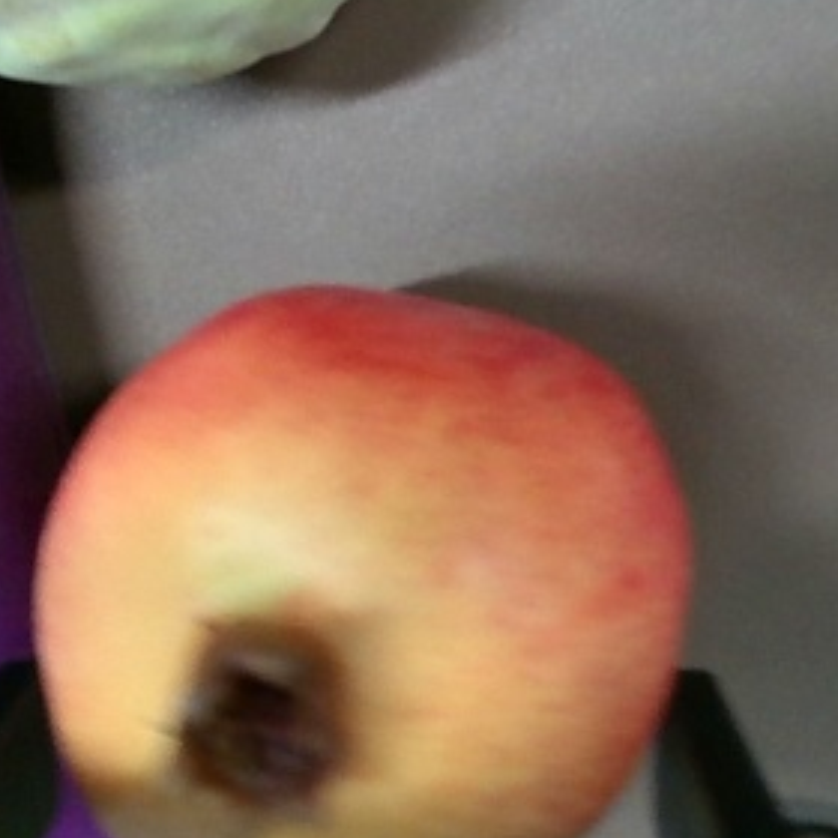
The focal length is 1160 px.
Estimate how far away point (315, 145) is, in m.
0.178
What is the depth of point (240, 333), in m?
0.128
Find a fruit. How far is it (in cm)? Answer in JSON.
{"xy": [360, 591], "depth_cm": 11.3}
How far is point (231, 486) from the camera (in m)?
0.116
